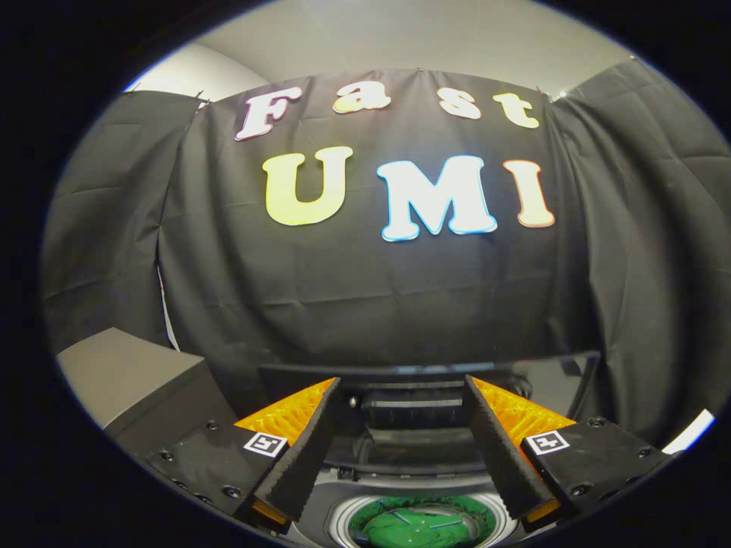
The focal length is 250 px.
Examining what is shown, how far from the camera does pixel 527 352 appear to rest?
70.9cm

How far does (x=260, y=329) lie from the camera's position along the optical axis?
0.81m

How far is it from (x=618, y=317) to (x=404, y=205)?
81.2 cm

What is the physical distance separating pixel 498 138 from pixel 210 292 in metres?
1.24

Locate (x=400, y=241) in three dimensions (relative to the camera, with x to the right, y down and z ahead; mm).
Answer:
(104, -114, 752)

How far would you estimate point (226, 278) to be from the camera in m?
0.80

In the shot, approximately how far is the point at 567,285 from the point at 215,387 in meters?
0.99

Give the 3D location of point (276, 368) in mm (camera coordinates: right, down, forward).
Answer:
(-91, 104, 220)

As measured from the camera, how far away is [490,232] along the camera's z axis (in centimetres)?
71.1

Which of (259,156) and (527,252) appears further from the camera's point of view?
(259,156)

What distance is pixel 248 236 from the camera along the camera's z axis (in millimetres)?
793

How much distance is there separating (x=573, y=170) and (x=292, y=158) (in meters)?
1.07

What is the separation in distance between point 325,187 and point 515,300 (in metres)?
0.77

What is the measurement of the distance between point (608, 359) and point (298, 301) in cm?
103.2

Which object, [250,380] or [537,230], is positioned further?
[250,380]

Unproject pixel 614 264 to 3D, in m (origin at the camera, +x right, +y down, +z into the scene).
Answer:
(0.777, -0.049, 0.490)

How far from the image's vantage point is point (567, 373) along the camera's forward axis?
6.57 inches

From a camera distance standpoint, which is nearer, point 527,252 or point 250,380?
point 527,252

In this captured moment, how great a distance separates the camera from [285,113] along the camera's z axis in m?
0.80

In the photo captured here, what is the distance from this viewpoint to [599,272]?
1.737 feet

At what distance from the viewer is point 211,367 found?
0.78 meters
